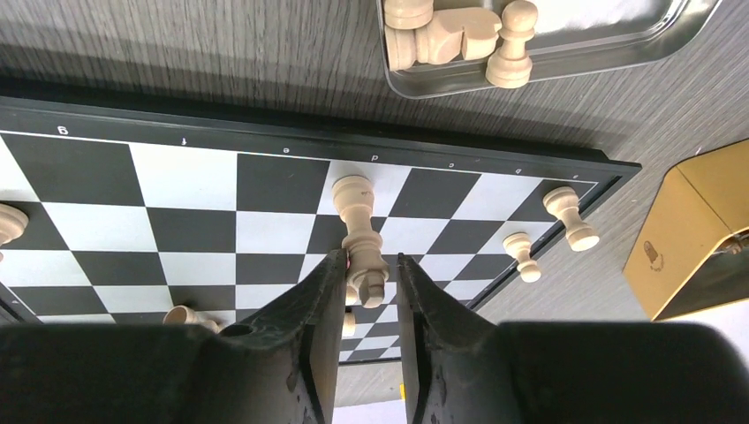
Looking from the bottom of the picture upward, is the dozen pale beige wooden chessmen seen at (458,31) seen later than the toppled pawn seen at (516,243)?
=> yes
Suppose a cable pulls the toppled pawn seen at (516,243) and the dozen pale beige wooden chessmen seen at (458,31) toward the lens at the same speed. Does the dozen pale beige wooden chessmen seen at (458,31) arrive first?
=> yes
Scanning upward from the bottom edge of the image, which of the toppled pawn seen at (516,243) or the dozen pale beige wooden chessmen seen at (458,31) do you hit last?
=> the dozen pale beige wooden chessmen
